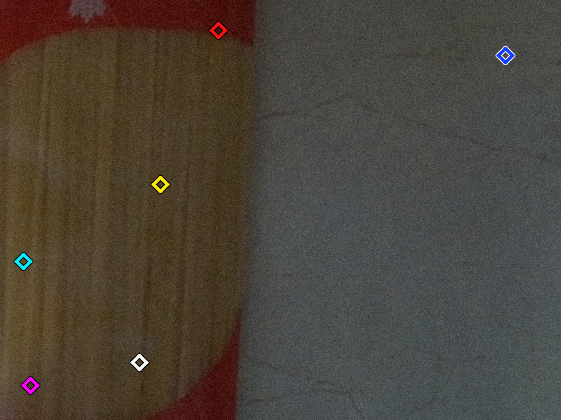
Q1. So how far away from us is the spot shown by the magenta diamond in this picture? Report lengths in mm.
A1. 201

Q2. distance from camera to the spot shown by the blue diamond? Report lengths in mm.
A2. 207

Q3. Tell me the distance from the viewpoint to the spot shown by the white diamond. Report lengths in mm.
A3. 199

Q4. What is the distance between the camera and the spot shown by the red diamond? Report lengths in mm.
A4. 207

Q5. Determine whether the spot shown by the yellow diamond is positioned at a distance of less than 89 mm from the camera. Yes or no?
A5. no

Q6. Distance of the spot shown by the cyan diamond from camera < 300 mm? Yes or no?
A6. yes

